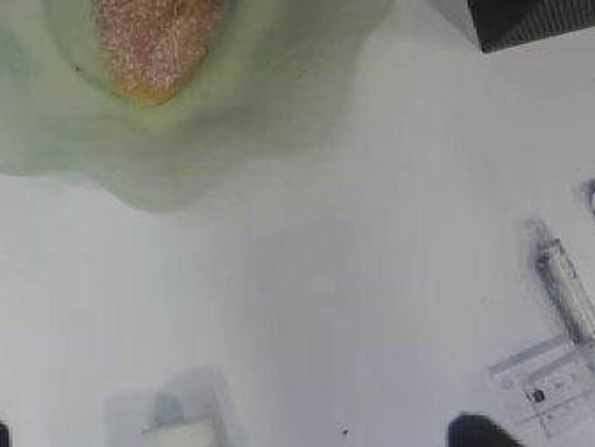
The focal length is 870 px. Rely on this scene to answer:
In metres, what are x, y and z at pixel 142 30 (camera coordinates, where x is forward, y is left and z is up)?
(0.364, 0.066, 0.081)

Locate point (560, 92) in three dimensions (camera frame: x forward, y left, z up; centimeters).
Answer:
(45.3, -13.0, 6.5)

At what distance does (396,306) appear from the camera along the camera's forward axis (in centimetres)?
42.1

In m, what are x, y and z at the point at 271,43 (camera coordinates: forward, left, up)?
(0.425, 0.013, 0.087)

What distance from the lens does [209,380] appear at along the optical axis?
400 millimetres

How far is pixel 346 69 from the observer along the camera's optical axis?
0.379m

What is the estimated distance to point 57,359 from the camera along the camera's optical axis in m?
0.390

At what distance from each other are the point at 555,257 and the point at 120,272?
0.206m

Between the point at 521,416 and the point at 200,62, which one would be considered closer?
the point at 200,62

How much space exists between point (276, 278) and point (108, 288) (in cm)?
8.0

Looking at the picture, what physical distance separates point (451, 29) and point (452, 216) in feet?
0.312

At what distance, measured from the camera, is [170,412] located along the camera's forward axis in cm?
39.5

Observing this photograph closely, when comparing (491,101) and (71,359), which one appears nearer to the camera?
(71,359)

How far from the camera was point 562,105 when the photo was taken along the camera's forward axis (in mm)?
452

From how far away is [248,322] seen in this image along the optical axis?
0.408 m

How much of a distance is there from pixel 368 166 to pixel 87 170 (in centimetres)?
14.0

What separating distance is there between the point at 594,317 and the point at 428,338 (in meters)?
0.079

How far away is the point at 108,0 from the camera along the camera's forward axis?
1.182 ft

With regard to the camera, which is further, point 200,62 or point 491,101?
point 491,101

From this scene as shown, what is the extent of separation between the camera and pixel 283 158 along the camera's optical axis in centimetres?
42.4
